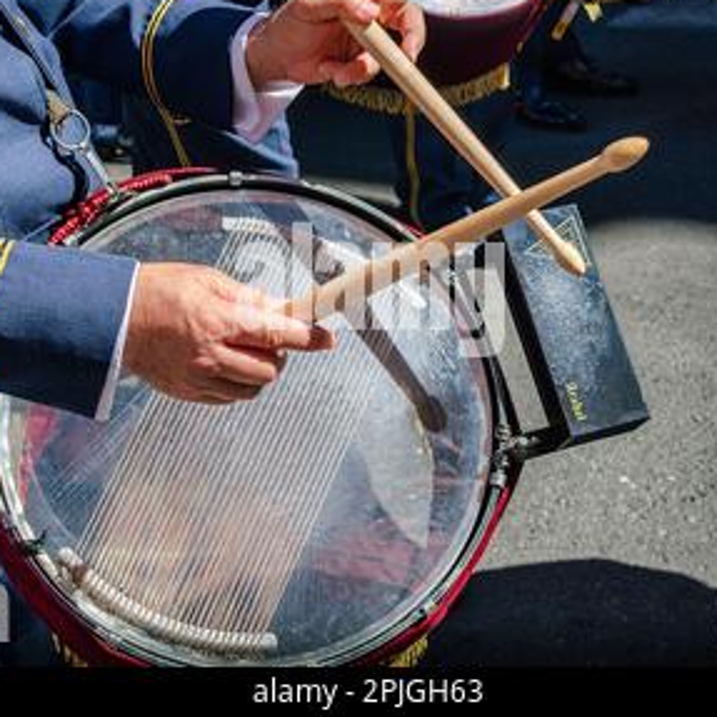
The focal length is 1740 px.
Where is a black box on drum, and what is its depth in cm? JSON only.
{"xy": [568, 341], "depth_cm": 129.4}
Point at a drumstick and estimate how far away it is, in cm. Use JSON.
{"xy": [458, 236], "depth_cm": 107.5}
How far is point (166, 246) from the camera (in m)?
1.28
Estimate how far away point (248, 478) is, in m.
1.26
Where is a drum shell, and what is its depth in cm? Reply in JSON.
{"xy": [61, 605], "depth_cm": 116.3}
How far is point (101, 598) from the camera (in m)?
1.19
